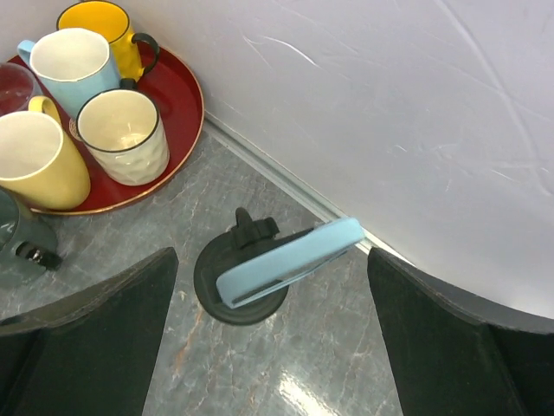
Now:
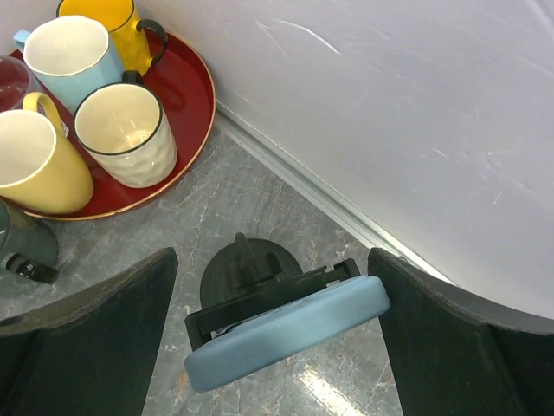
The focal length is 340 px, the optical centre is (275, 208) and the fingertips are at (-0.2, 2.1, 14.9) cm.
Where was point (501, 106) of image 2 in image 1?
[446, 107]
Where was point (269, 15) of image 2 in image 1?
[255, 31]
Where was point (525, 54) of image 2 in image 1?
[459, 66]
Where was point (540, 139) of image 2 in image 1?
[477, 133]
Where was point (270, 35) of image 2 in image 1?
[255, 49]
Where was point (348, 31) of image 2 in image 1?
[323, 47]
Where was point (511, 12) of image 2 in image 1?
[446, 34]
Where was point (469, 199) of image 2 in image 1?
[426, 188]
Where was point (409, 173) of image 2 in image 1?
[376, 168]
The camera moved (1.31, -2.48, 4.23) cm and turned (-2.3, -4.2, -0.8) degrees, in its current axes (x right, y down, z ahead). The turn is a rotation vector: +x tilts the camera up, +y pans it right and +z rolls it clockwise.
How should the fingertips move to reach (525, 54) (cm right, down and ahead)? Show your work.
Match in image 1: (459, 66)
Lens distortion: small
With the camera's turn undone = (459, 66) rotated by (2.3, 4.2, 0.8) degrees = (499, 46)
Parallax in x = 499 - 525 = -26 px
Pixels from centre = 499 - 275 = 224 px
Depth = (focal length × move right - pixels from centre × move ahead) / parallax = (340 × 1.31 - 224 × 4.23) / (-26) = (445.4 - 947.52) / (-26) = -502.12 / (-26) = 19.3 cm
Right of the camera ≈ 14.4 cm
Down from the camera ≈ -8.9 cm
From the fingertips = (right, down, depth) - fingertips = (14.4, -8.9, 19.3) - (-0.2, 2.1, 14.9) = (14.6, -11.0, 4.4) cm
Between the fingers? no
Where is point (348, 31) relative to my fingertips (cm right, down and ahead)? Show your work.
Match in image 1: (323, 47)
Lens distortion: small
With the camera's turn undone = (323, 47) rotated by (2.3, 4.2, 0.8) degrees = (352, 29)
Parallax in x = 352 - 348 = 4 px, too small to triangulate
Estimated depth ≈ 25.8 cm
Right of the camera ≈ 5.6 cm
Down from the camera ≈ -13.6 cm
From the fingertips = (right, down, depth) - fingertips = (5.6, -13.6, 25.8) - (-0.2, 2.1, 14.9) = (5.8, -15.7, 10.9) cm
Between the fingers? no
